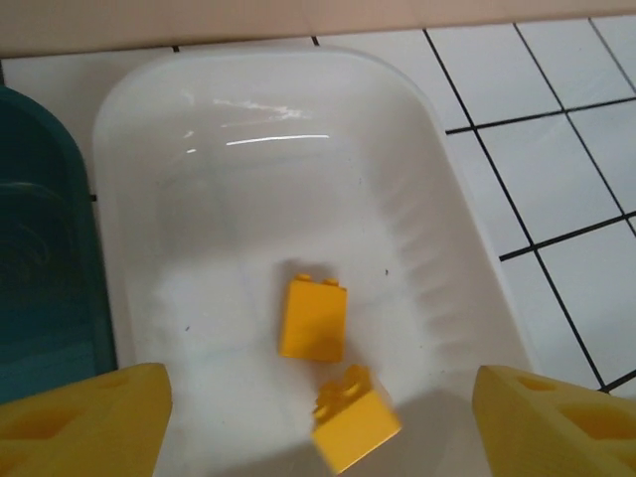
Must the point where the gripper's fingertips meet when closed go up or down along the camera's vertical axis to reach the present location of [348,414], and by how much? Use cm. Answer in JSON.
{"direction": "down", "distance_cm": 3.9}

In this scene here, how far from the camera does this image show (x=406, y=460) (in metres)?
0.206

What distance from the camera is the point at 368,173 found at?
26.0 centimetres

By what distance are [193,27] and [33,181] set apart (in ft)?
0.438

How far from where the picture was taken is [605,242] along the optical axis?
0.965 feet

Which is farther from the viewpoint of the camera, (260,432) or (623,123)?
(623,123)

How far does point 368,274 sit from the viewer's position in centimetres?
23.7

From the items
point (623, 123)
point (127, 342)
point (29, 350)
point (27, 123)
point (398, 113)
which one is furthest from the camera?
point (623, 123)

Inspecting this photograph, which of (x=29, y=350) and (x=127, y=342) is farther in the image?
(x=29, y=350)

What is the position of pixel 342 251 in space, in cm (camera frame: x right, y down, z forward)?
(1.6, 0.7, 23.8)

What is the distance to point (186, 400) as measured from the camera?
190 millimetres

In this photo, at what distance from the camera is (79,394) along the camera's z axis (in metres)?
0.074

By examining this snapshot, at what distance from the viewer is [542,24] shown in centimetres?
36.7

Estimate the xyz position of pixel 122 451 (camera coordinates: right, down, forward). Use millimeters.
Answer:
(-36, 39, 73)

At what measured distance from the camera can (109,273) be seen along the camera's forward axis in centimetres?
14.0

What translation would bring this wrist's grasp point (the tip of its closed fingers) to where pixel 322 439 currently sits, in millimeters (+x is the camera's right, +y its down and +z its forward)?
(1, 50, 72)

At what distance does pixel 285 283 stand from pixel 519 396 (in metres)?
0.157

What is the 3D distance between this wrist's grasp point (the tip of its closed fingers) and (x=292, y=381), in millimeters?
119

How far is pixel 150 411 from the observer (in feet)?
0.276

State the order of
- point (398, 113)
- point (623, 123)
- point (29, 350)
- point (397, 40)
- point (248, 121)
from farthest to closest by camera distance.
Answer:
point (623, 123), point (397, 40), point (248, 121), point (398, 113), point (29, 350)

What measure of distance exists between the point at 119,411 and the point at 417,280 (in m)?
0.190

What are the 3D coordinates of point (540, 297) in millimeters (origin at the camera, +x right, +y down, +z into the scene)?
(151, 38, 263)

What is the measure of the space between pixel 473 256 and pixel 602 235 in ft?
0.579

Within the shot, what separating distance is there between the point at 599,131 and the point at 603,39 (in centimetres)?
12.1

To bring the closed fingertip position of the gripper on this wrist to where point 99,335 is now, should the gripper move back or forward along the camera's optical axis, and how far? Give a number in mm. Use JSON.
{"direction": "forward", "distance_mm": 39}

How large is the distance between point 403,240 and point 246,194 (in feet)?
0.327
